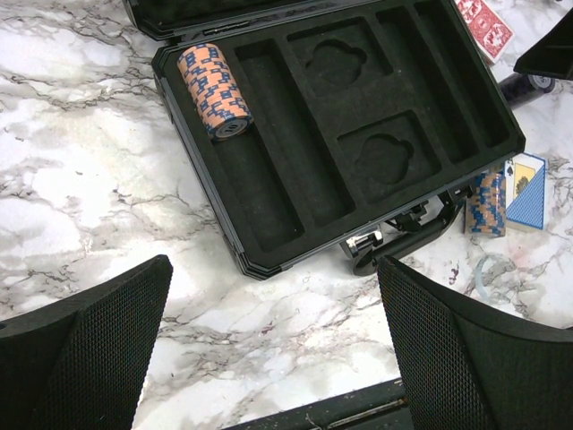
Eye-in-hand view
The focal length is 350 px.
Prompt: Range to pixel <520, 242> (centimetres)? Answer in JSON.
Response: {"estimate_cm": 42.7}

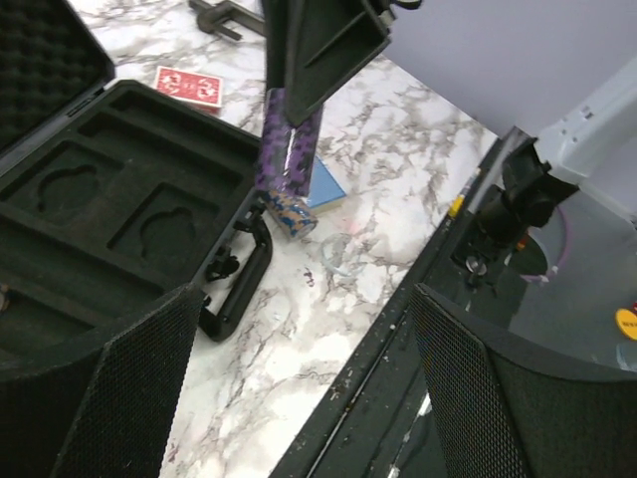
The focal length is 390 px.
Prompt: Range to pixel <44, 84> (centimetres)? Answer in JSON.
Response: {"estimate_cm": 40.9}

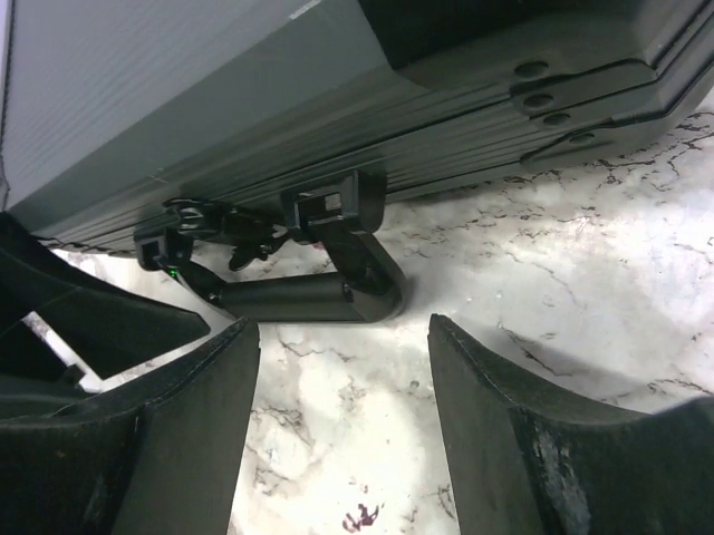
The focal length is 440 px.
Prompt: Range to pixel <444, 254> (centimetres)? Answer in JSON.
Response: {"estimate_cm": 17.9}

